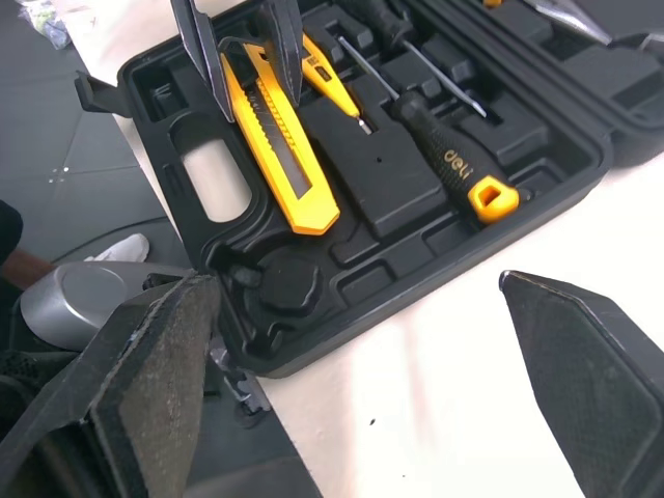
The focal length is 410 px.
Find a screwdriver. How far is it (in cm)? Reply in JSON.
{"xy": [464, 166], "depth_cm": 19.0}
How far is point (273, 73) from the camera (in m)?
0.23
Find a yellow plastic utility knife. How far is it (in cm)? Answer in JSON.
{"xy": [266, 116], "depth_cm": 21.5}
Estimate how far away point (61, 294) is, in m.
0.35
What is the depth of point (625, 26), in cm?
22.7
